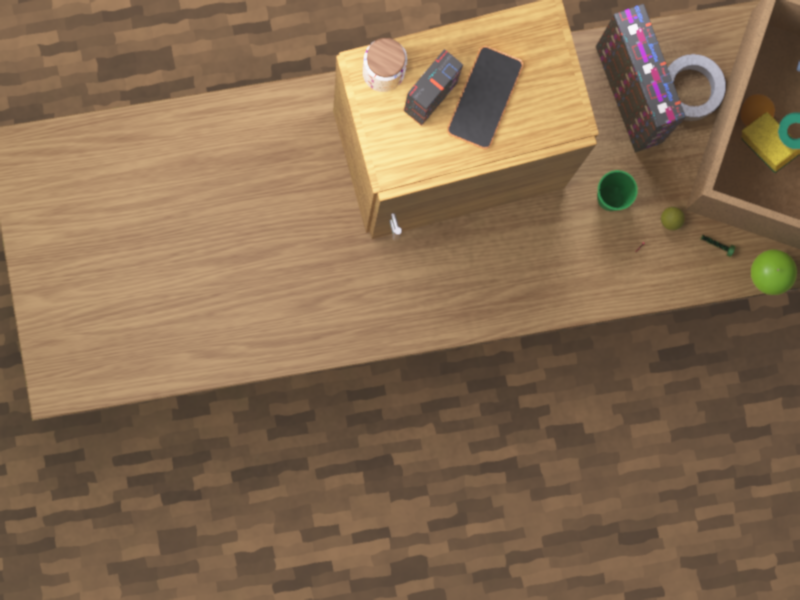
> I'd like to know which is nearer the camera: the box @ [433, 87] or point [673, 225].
The box @ [433, 87]
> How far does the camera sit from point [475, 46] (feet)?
14.4 feet
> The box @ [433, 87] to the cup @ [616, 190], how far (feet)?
2.7 feet
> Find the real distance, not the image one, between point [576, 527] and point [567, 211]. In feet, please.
2.8 feet
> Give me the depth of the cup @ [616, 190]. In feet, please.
16.2 feet
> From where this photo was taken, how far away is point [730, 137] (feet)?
16.3 feet
